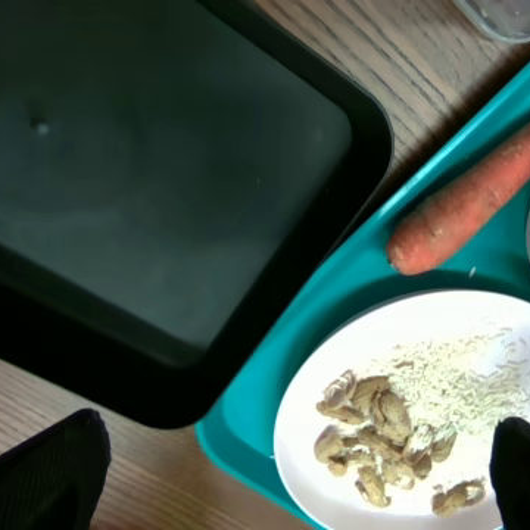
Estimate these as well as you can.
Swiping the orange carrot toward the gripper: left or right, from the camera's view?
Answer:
left
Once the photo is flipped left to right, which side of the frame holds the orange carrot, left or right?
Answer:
left
